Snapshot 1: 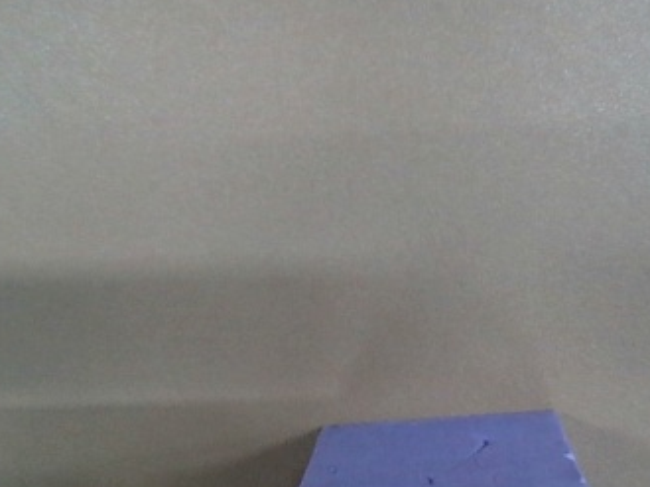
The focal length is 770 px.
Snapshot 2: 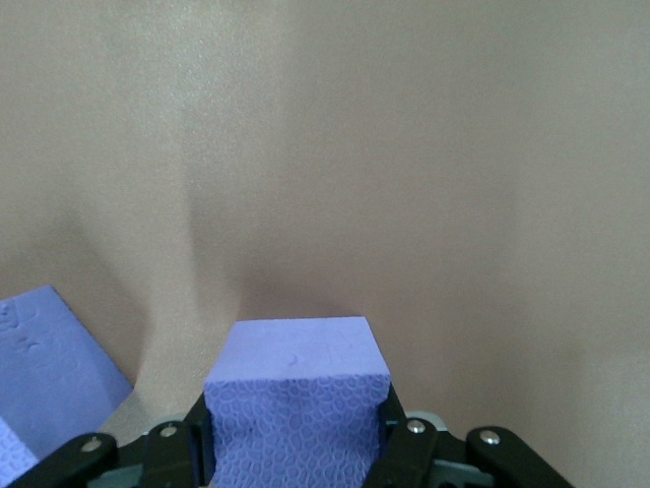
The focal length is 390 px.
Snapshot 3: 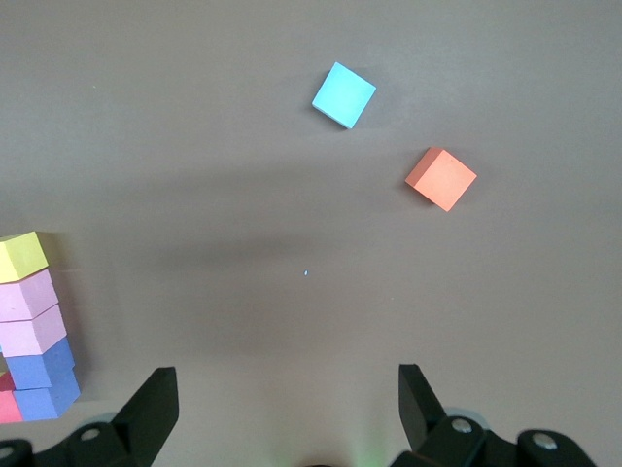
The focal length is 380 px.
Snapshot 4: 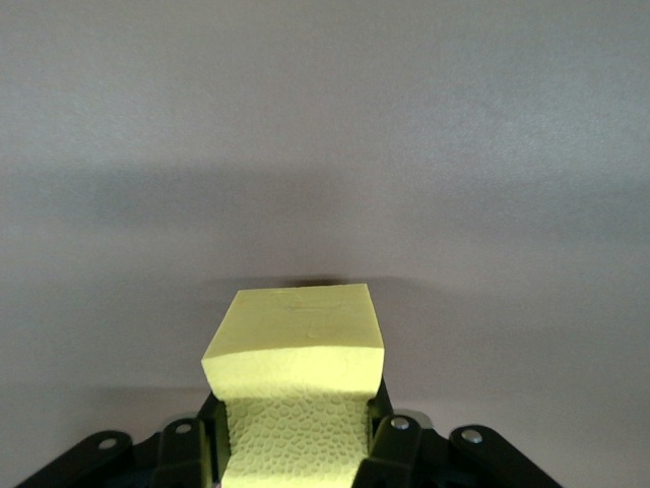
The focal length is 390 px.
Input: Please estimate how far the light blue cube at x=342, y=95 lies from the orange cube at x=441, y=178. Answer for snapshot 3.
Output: Approximately 169 millimeters.
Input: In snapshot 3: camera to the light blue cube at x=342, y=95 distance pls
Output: It's 473 millimeters away.
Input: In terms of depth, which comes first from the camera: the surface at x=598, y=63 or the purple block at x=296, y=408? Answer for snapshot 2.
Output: The purple block at x=296, y=408 is nearer the lens.
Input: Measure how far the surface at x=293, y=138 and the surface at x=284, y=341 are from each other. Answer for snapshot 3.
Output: Around 332 millimeters.
